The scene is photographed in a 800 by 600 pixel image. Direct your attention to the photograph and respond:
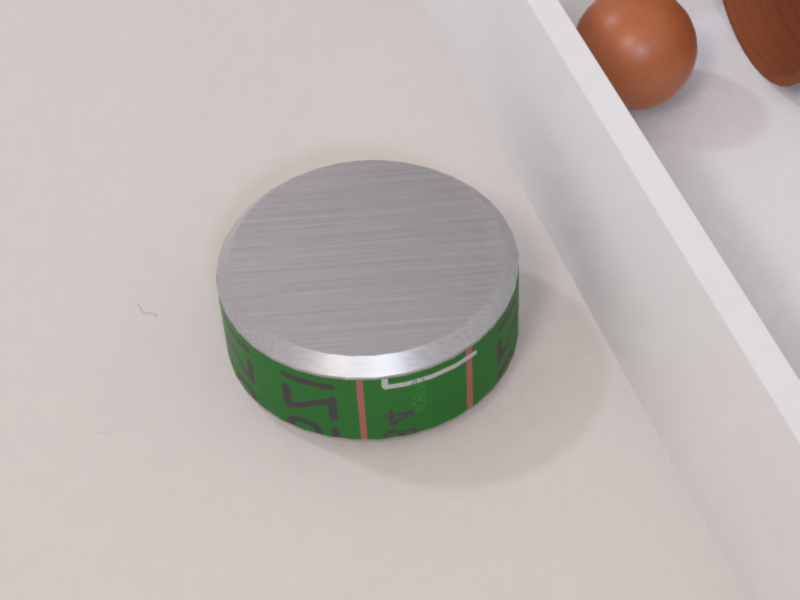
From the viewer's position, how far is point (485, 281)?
1.627 feet

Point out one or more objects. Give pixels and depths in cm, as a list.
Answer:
- can (369,300): 49.3 cm

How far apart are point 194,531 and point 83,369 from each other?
70mm

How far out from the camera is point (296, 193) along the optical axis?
1.716 ft

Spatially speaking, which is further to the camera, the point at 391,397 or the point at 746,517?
the point at 391,397

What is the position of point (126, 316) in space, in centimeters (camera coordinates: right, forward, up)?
(-8.2, 54.1, -0.5)

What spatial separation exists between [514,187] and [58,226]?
144mm

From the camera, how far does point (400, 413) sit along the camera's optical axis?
0.491m

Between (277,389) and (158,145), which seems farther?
(158,145)

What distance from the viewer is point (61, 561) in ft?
1.577

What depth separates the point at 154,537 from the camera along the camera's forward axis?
1.590 feet

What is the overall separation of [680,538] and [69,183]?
0.759 ft

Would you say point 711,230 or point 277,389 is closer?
point 277,389

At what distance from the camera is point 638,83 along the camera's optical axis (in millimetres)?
566

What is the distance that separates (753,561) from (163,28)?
0.297m

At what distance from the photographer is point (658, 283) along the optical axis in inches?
18.42

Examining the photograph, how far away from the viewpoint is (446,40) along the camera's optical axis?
0.617 meters

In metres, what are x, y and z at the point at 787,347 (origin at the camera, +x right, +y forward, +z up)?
(0.111, 0.517, -0.014)
